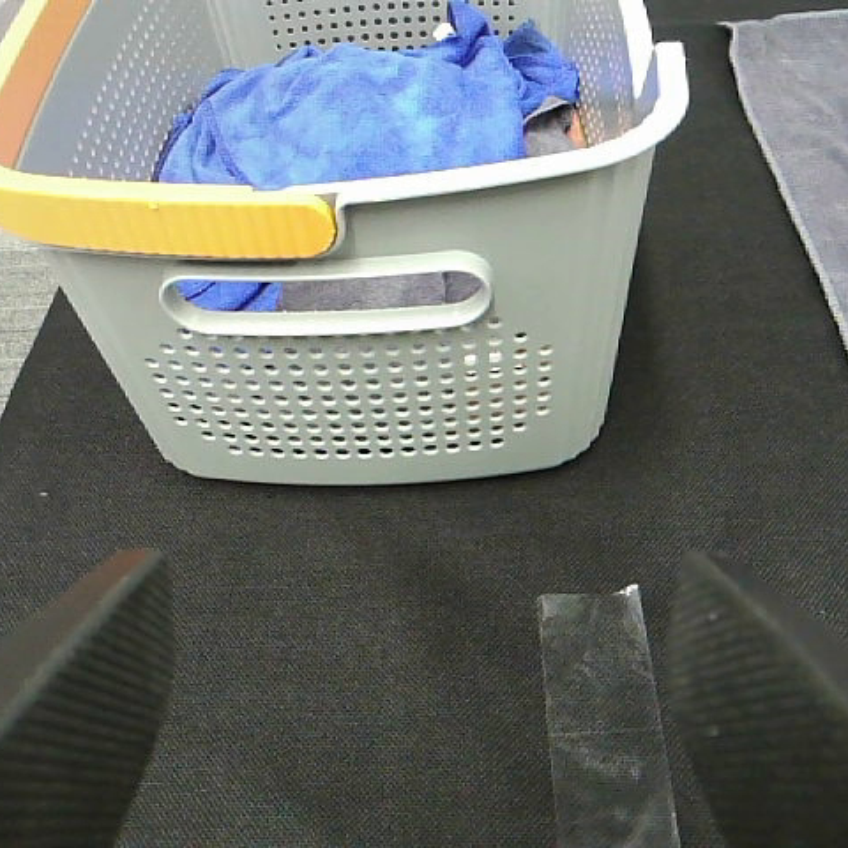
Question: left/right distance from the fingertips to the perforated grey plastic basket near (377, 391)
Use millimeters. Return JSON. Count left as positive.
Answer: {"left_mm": 16}

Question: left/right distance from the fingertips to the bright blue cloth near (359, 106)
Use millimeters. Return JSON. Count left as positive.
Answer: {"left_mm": 30}

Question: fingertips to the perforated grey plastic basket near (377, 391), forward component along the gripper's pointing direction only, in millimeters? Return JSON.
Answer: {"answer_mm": 238}

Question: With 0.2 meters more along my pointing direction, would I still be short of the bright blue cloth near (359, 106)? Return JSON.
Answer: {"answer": true}

